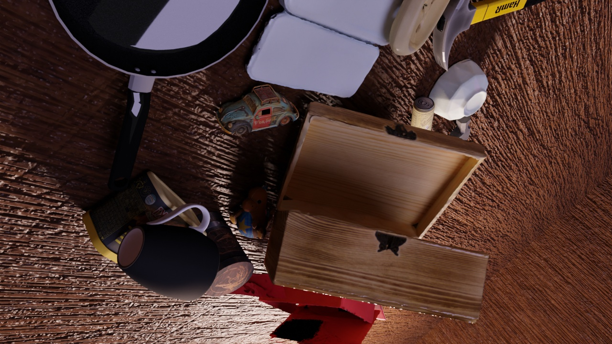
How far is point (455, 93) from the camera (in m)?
0.780
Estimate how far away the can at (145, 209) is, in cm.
59.4
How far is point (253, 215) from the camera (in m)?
0.703
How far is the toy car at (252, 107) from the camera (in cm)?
56.7
